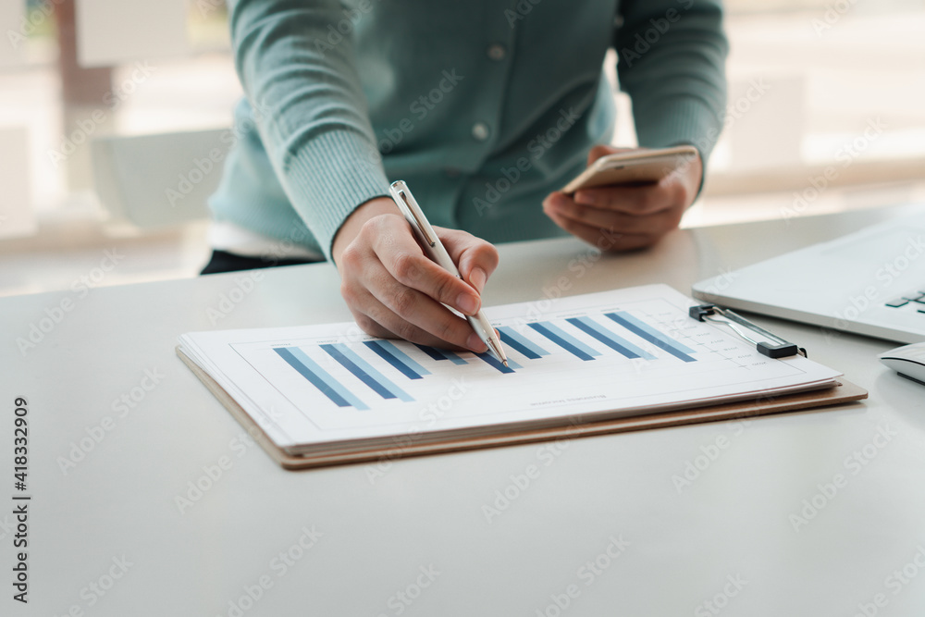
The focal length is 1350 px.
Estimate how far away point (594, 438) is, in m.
0.66
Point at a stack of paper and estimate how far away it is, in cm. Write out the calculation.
Location: (485, 391)
Edge pixels: (221, 387), (836, 373)
Size in the image = √((836 - 221)² + (387 - 373)²) = 615 px
Actual size ≈ 32.2 cm
Depth = focal length × actual size / size in the image = 1350 × 32.2 / 615 = 70.7 cm
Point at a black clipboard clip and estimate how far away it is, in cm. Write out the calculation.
Location: (737, 320)
Edge pixels: (691, 306), (805, 357)
Size in the image = √((805 - 691)² + (357 - 306)²) = 125 px
Actual size ≈ 6.9 cm
Depth = focal length × actual size / size in the image = 1350 × 6.9 / 125 = 74.5 cm
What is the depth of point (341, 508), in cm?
60.3
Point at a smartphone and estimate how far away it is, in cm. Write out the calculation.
Location: (633, 167)
Edge pixels: (562, 189), (696, 153)
Size in the image = √((696 - 562)² + (189 - 153)²) = 139 px
Actual size ≈ 9.2 cm
Depth = focal length × actual size / size in the image = 1350 × 9.2 / 139 = 89.4 cm
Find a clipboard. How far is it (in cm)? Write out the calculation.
Location: (537, 434)
Edge pixels: (251, 434), (866, 397)
Size in the image = √((866 - 251)² + (434 - 397)²) = 616 px
Actual size ≈ 30.4 cm
Depth = focal length × actual size / size in the image = 1350 × 30.4 / 616 = 66.6 cm
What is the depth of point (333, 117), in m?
0.91
